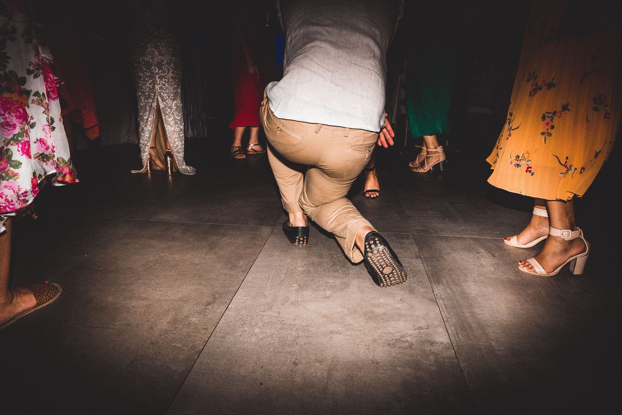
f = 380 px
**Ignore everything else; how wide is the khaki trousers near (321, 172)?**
Probably around 36.6 cm.

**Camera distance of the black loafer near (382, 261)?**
Roughly 117.1 cm.

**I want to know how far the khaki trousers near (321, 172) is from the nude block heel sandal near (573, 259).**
Close to 92.4 cm.

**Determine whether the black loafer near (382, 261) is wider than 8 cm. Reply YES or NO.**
YES

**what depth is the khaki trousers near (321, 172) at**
124.8 cm or so.

